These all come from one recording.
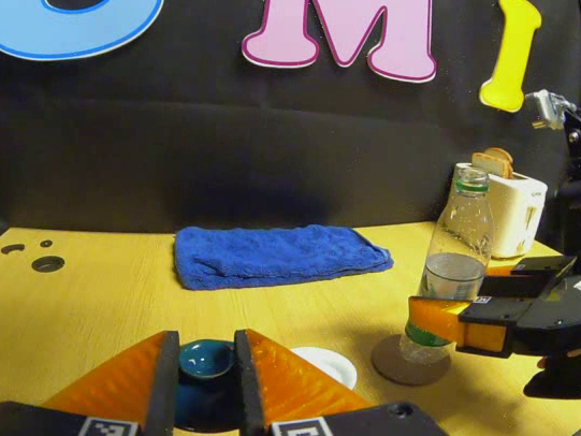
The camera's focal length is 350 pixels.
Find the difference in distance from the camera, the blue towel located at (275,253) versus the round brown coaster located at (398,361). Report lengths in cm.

20.4

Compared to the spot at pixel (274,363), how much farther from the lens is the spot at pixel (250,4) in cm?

27.6

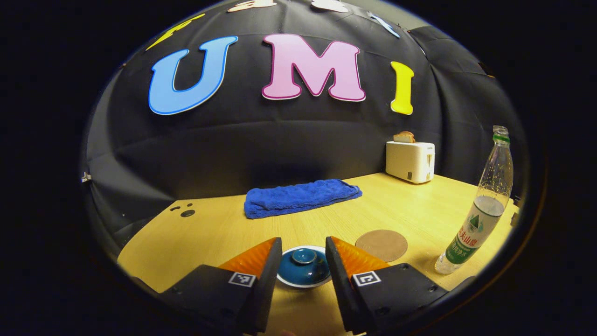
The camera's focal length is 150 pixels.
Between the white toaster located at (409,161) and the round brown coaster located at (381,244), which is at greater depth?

white toaster

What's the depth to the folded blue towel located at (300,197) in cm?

43.0

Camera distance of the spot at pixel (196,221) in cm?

31.8

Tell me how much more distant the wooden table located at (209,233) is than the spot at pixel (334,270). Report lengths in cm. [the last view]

18.8

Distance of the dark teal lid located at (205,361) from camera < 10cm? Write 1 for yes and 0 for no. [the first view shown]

0

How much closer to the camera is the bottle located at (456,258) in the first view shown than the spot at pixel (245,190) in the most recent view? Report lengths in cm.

22.5

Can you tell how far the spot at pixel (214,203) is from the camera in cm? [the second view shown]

44.2

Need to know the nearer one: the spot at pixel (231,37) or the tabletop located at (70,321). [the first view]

tabletop located at (70,321)

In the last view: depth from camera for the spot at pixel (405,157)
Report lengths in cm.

48.1

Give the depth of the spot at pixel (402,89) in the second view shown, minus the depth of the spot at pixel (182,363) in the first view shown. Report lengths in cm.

33.5

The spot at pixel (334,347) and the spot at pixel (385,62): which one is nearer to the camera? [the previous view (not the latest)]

spot at pixel (334,347)

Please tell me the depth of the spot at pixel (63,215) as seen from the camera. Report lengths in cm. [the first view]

51.7

